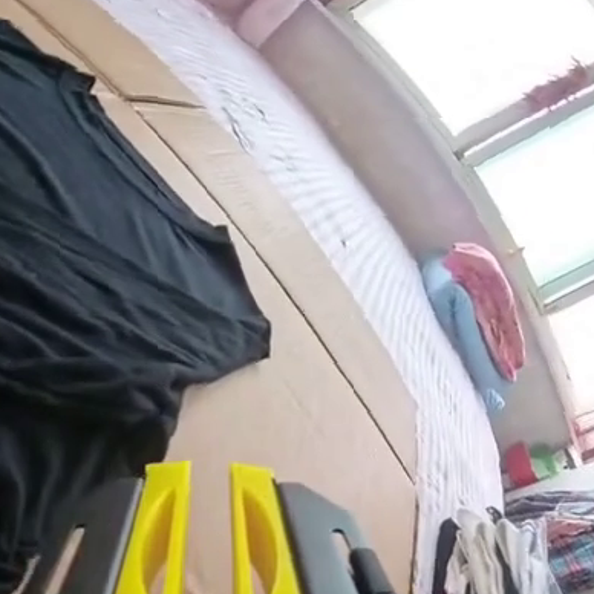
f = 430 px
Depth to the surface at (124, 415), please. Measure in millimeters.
273 mm
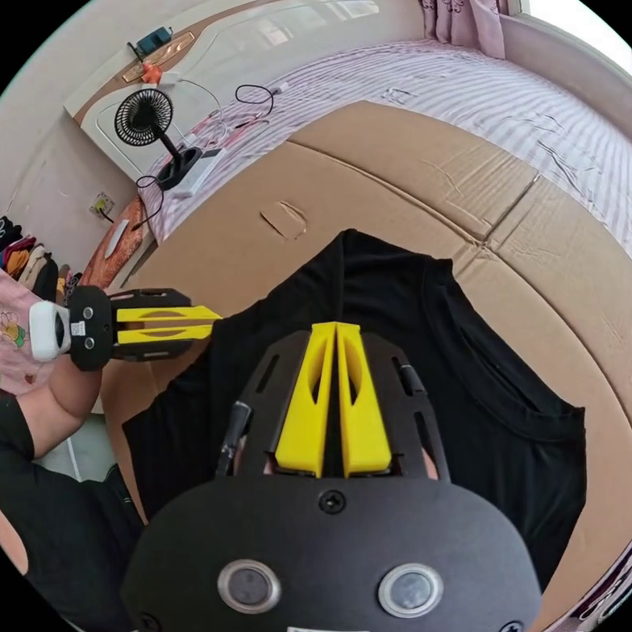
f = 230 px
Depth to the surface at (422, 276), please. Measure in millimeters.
293 mm
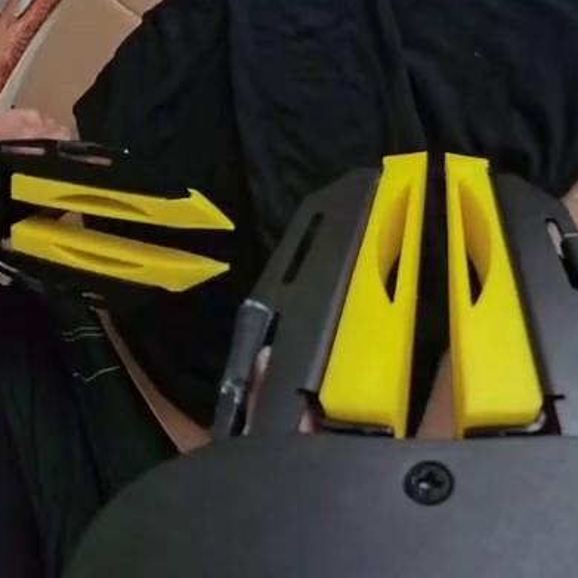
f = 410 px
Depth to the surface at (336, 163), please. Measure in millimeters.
329 mm
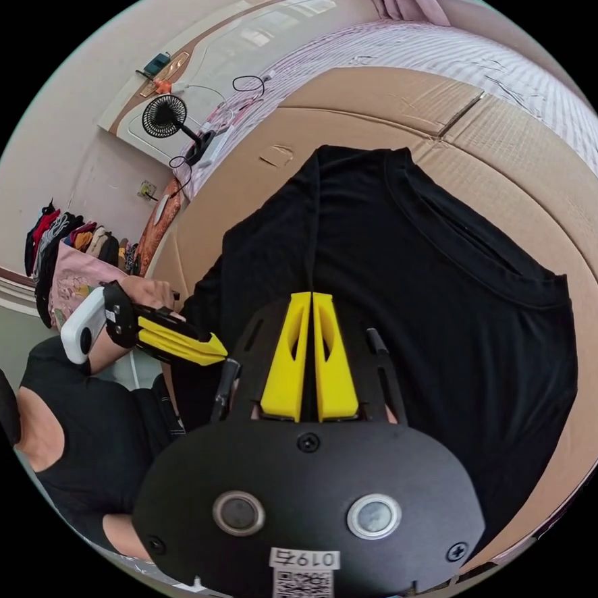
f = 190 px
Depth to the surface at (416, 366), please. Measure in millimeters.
183 mm
